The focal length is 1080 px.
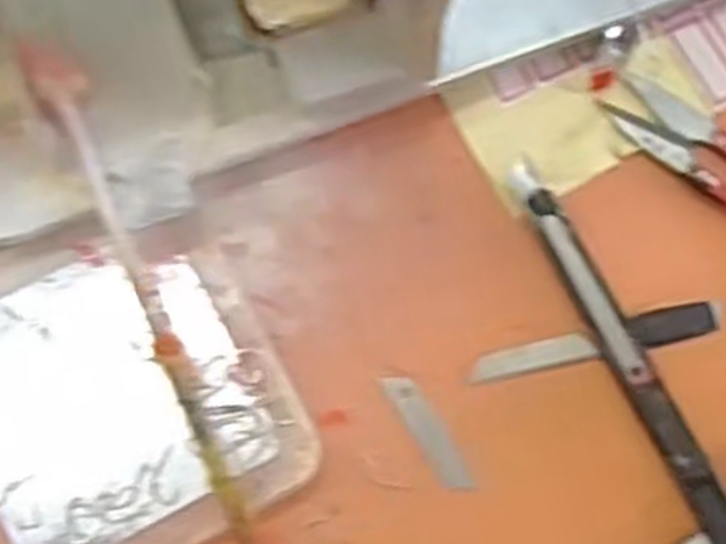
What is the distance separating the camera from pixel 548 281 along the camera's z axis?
34.0cm

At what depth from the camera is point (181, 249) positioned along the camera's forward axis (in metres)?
0.346

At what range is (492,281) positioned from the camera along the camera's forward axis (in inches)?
13.40

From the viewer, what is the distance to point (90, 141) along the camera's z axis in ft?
1.073

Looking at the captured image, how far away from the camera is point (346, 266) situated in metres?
0.341

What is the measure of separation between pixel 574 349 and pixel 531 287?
0.077 ft

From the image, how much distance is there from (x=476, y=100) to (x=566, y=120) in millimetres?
30

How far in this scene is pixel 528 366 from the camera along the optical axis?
1.100 feet

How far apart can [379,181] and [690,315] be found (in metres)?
0.106

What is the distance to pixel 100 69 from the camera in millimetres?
341

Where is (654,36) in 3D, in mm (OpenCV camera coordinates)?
(95, -77, 354)

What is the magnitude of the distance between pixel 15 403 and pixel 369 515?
4.45 inches

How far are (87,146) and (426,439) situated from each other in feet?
0.444

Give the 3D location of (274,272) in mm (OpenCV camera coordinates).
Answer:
(-28, 0, 342)

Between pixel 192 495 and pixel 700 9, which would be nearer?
pixel 192 495

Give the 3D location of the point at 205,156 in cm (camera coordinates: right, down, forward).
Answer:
(-4.8, -3.5, 33.1)

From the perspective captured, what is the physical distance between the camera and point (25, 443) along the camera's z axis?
329 mm

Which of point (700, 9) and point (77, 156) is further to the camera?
point (700, 9)

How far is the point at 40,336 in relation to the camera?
1.107ft

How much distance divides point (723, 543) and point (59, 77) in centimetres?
24.2
